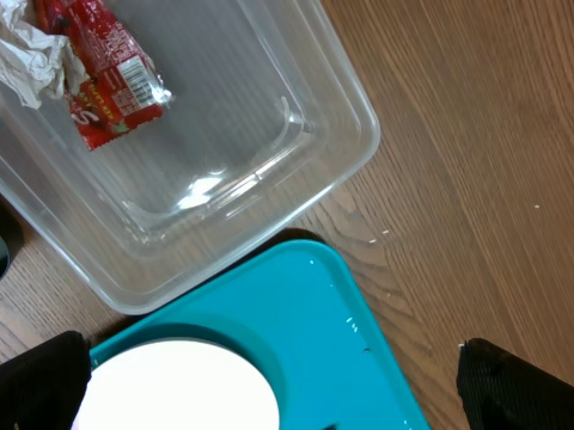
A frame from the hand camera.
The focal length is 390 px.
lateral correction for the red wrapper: left
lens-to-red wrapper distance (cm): 26.1
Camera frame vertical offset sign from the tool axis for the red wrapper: up
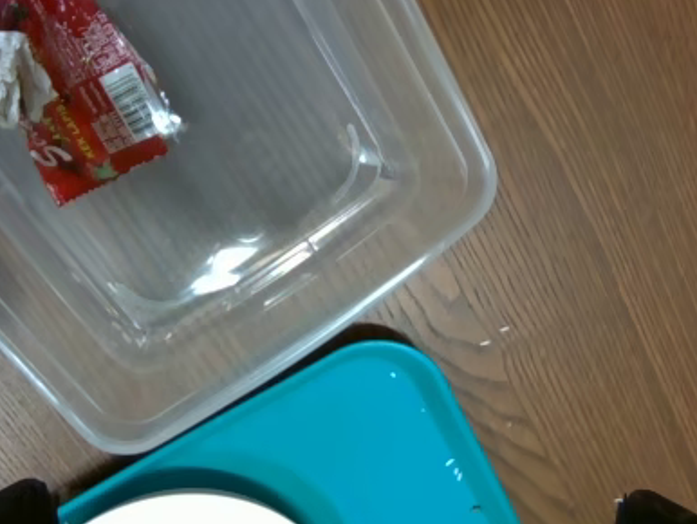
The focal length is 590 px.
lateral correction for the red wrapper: left
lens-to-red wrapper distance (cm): 26.1
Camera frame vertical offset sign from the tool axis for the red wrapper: up
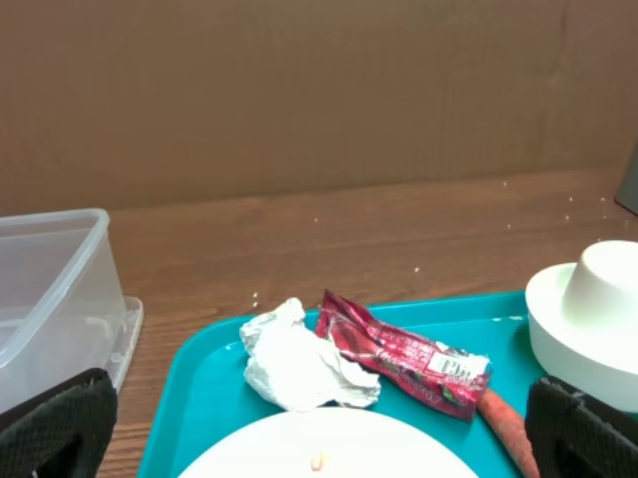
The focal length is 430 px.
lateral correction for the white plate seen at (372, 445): right
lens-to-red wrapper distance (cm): 27.4
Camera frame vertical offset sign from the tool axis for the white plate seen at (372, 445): down
